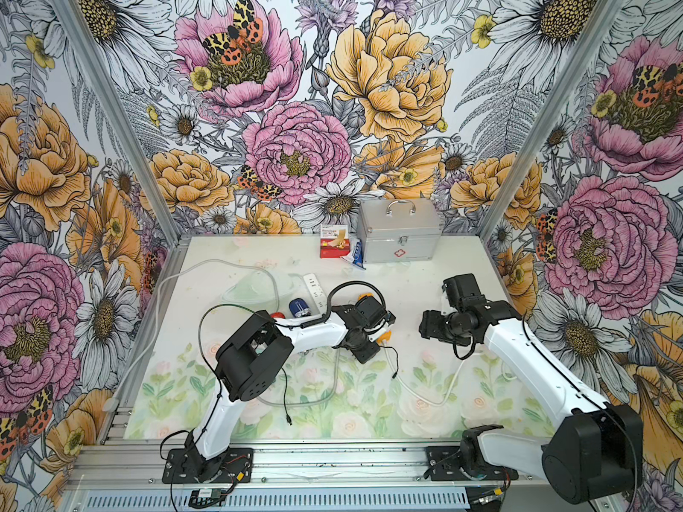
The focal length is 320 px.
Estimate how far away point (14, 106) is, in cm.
60.7
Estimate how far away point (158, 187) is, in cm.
109.9
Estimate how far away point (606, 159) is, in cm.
75.0
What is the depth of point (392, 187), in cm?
111.4
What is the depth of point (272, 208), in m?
1.180
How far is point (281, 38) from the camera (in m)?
0.784
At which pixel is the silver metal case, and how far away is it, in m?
(405, 228), 1.049 m
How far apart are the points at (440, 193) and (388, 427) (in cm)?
77.8
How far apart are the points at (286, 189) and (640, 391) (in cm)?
103.7
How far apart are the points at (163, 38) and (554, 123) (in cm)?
104.9
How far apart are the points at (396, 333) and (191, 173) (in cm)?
83.2
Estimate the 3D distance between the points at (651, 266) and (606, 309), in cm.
14.8
